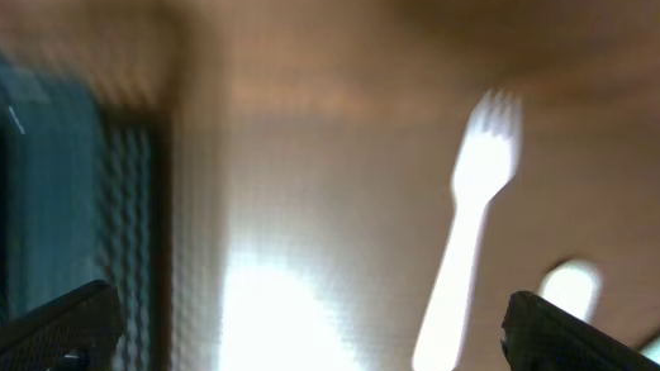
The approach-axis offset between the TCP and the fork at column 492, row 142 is 14.8cm.
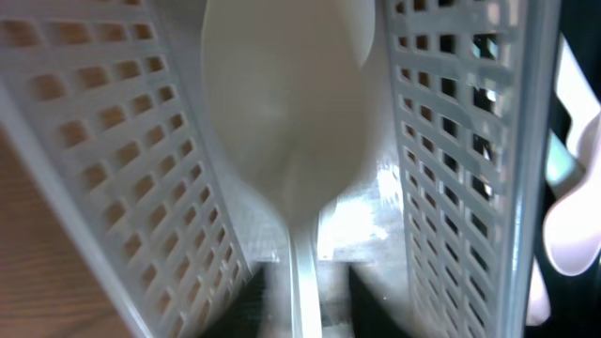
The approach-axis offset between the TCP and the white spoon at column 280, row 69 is 8.2cm.
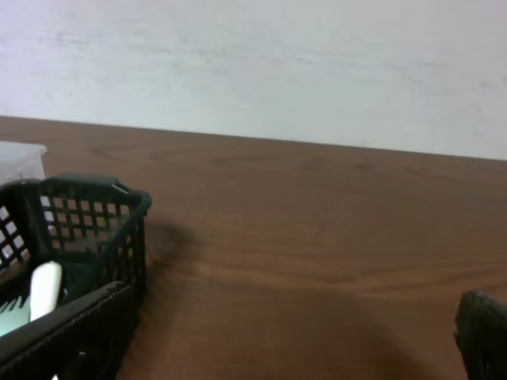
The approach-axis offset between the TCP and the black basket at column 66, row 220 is 19.2cm.
